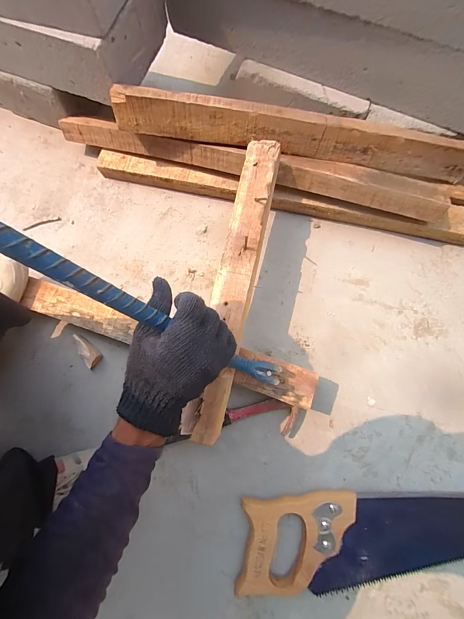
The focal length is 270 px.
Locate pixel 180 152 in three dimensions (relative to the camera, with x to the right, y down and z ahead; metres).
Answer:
(-0.097, -0.295, 0.510)

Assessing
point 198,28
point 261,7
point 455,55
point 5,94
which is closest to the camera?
point 455,55

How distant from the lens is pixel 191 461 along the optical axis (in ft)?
1.487

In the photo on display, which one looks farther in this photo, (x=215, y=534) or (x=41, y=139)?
(x=41, y=139)

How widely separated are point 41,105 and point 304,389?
760 mm

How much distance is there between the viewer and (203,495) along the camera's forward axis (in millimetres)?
438

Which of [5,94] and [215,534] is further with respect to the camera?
[5,94]

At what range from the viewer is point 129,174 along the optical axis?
55.8cm

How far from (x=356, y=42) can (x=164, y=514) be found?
80.2 cm

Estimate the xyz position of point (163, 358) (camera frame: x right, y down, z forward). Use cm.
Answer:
(-6.3, 4.5, 25.2)

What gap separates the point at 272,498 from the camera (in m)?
0.416

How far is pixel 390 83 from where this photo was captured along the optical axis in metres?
0.450

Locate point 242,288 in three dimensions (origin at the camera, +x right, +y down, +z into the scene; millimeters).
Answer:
(15, -31, 394)

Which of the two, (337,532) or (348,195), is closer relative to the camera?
(337,532)

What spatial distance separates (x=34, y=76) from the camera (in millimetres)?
521

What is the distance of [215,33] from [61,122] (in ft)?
1.128

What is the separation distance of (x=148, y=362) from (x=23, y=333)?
1.307 feet

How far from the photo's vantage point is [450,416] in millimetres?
450

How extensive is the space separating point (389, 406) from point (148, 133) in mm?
629

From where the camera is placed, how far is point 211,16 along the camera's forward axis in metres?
0.485

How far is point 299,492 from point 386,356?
268 millimetres

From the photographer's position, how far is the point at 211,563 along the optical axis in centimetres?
42.1

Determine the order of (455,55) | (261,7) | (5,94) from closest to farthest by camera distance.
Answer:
1. (455,55)
2. (261,7)
3. (5,94)
